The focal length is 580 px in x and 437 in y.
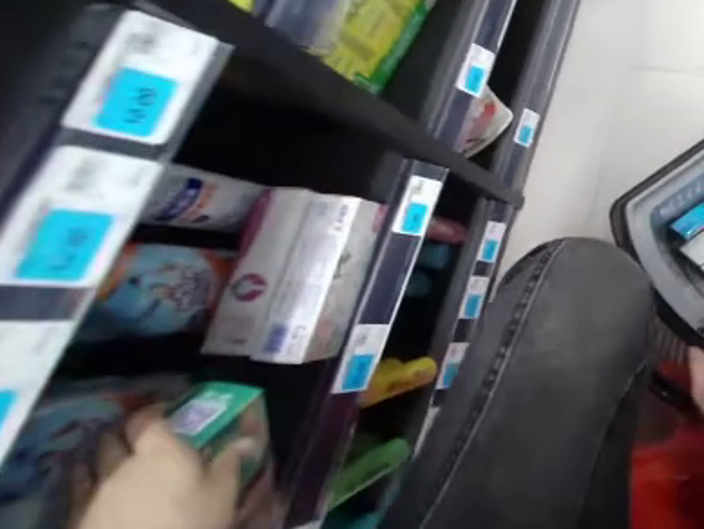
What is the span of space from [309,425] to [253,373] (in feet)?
0.271

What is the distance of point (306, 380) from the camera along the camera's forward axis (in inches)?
26.44

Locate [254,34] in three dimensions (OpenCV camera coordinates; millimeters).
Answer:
(-64, -189, 408)

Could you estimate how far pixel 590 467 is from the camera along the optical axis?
39.1cm

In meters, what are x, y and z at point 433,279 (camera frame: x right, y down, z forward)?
(0.112, 0.037, 0.978)

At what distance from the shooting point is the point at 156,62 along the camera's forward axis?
0.351m

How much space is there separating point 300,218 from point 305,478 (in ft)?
1.016

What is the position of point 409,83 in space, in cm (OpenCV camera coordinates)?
(4.4, -26.5, 68.7)

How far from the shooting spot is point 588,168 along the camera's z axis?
3.282ft

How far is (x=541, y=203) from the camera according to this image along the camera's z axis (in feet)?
3.292

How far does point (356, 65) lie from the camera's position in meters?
0.647

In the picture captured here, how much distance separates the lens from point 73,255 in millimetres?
365

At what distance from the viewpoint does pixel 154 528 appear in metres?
0.447

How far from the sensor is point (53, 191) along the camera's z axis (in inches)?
13.97
